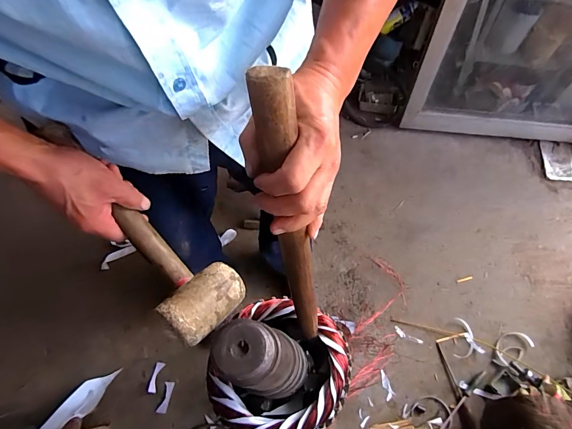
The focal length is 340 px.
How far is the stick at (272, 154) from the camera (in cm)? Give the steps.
Edge pixels: (267, 66), (307, 340)
Actual size ≈ 29.2 cm
Size in pixels = √((307 − 267)² + (340 − 66)²) = 277 px
Distance from the camera = focal length × actual size / size in pixels = 340 × 29.2 / 277 = 35.8 cm
